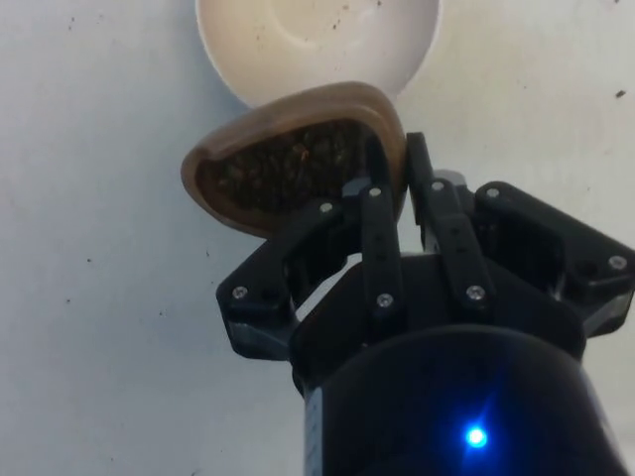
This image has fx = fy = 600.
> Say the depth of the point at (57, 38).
The camera is 363mm from the point at (57, 38).
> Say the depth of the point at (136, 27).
The camera is 357mm from the point at (136, 27).
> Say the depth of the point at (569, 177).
The camera is 399mm from the point at (569, 177).
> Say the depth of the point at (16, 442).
The camera is 578mm from the point at (16, 442).
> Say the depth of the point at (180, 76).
The camera is 373mm from the point at (180, 76).
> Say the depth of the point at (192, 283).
The camera is 462mm from the point at (192, 283).
